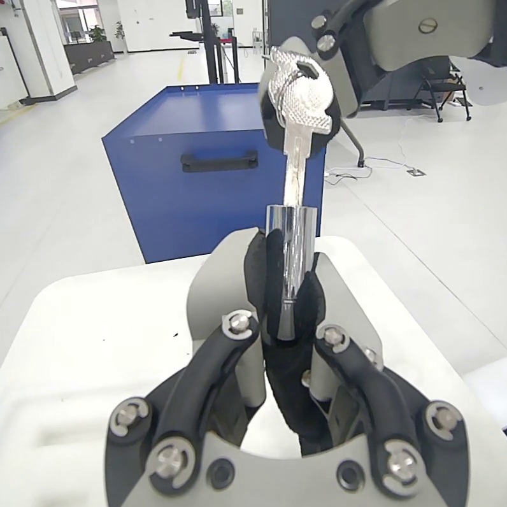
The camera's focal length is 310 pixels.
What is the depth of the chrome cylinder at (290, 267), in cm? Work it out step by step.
True size ≈ 5.0 cm
Opposite edges: (288, 339), (292, 206)
Apparent size = sqrt((292 - 288)^2 + (339 - 206)^2) = 133 px
Depth = focal length * true size / apparent size = 310 * 5.0 / 133 = 11.7 cm
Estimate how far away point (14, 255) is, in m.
1.599
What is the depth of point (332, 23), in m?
0.141
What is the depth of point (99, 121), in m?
3.758
